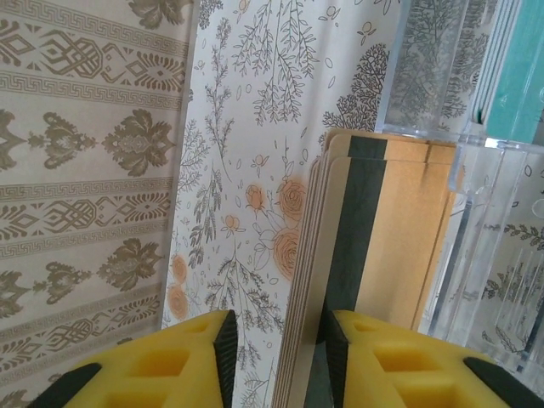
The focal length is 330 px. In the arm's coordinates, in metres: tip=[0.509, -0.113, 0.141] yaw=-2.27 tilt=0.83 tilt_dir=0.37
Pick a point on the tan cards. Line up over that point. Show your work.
Tan cards: pixel (383, 247)
Spot straight below the gripper: (288, 321)
Gap right in the image ≈ 0.020 m
Gap up in the image ≈ 0.022 m
Image right, in the arm's axes = (cos(yaw), sin(yaw)) = (cos(-2.27), sin(-2.27)) = (-0.644, -0.765)
Image up, in the arm's axes = (-sin(yaw), cos(yaw)) = (0.765, -0.644)
Move = gap right × image right + gap up × image up = 0.020 × (-0.644, -0.765) + 0.022 × (0.765, -0.644) = (0.004, -0.029) m
Goal = tip + move = (0.509, -0.113) + (0.004, -0.029) = (0.513, -0.142) m
Length of the move = √(0.004² + (-0.029)²) = 0.029 m
Lined up before moving (within 0.02 m)? 0.029 ≥ 0.02, so no
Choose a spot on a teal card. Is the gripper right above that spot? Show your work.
Teal card: pixel (518, 76)
Spot straight below the gripper: (288, 321)
Gap right in the image ≈ 0.049 m
Gap up in the image ≈ 0.065 m
Image right, in the arm's axes = (cos(yaw), sin(yaw)) = (cos(-2.27), sin(-2.27)) = (-0.644, -0.765)
Image up, in the arm's axes = (-sin(yaw), cos(yaw)) = (0.765, -0.644)
Move = gap right × image right + gap up × image up = 0.049 × (-0.644, -0.765) + 0.065 × (0.765, -0.644) = (0.018, -0.079) m
Goal = tip + move = (0.509, -0.113) + (0.018, -0.079) = (0.527, -0.192) m
Length of the move = √(0.018² + (-0.079)²) = 0.081 m
Lined up (within 0.02 m)? 0.081 ≥ 0.02, so no
